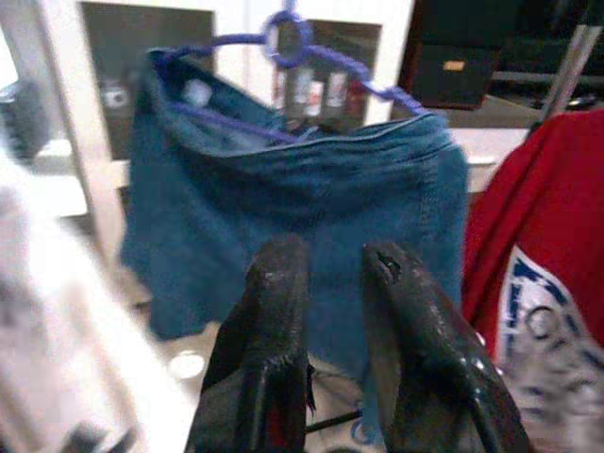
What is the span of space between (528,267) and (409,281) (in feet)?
1.356

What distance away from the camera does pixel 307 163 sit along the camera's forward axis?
26.0cm

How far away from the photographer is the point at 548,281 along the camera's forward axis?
400 millimetres

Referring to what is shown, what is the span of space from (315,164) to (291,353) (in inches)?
8.16

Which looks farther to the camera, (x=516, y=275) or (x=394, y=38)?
(x=394, y=38)

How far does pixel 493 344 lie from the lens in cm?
46.2

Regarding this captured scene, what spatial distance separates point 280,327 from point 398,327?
20 mm

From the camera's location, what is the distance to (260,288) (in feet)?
0.233

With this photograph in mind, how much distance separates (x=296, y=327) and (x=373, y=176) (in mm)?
202

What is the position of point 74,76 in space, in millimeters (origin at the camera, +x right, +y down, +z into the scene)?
(-457, -295, 757)

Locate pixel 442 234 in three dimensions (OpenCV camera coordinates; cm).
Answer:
(9.4, 0.6, 26.0)

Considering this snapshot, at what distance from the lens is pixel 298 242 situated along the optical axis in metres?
0.088

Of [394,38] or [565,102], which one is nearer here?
[565,102]

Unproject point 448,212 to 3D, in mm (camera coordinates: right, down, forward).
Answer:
(95, -8, 252)

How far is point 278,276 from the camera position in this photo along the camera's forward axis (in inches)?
2.90

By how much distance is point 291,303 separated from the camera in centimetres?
6.8

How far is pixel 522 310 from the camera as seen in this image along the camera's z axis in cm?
42.8

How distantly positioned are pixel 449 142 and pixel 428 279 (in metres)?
0.190

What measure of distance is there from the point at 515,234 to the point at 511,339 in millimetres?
124

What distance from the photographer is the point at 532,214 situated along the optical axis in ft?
1.342
